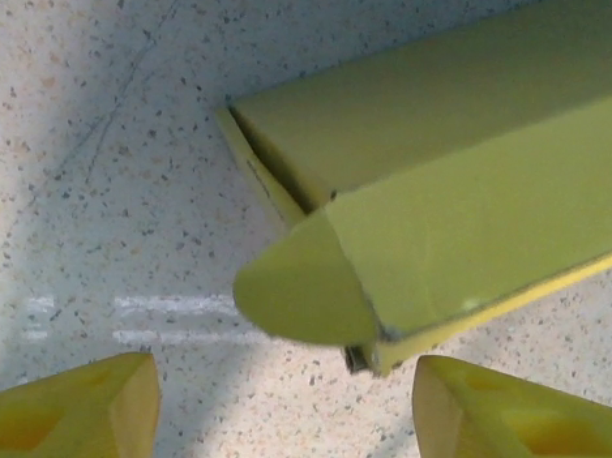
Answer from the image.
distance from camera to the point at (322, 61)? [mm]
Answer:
Its depth is about 223 millimeters.
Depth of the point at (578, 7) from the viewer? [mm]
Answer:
The point at (578, 7) sits about 209 millimeters away.
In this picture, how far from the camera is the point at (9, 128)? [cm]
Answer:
I'd say 19.6 centimeters.
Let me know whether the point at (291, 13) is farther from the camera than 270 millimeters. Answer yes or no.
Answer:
no
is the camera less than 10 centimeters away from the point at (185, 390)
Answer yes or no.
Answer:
no
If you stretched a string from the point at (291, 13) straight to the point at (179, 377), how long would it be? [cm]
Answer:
roughly 17.7 centimeters
